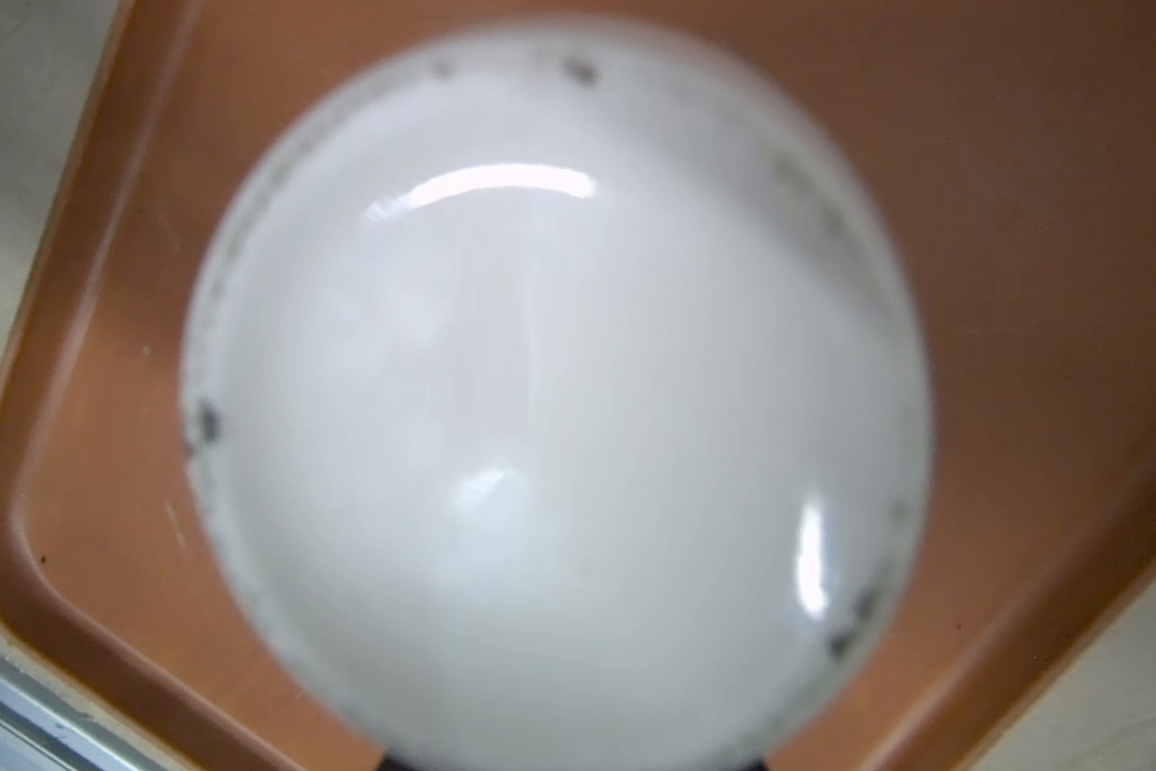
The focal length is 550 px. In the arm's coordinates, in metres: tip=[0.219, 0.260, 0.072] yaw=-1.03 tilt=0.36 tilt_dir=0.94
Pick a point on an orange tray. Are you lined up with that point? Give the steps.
Orange tray: pixel (1063, 42)
Going straight down, the gripper lands at: (594, 505)
Offset right in the picture ≈ 0.100 m
Offset up in the picture ≈ 0.104 m
Picture right, in the arm's axes = (cos(yaw), sin(yaw)) = (cos(-1.03), sin(-1.03)) = (0.515, -0.857)
Picture up, in the arm's axes = (-sin(yaw), cos(yaw)) = (0.857, 0.515)
Move = offset right · picture right + offset up · picture up = 0.100 · (0.515, -0.857) + 0.104 · (0.857, 0.515) = (0.141, -0.032) m
Target = tip + move = (0.219, 0.260) + (0.141, -0.032) = (0.360, 0.228) m
Distance to move = √(0.141² + (-0.032)²) = 0.145 m
Lined up (within 0.02 m)? 0.145 ≥ 0.02, so no
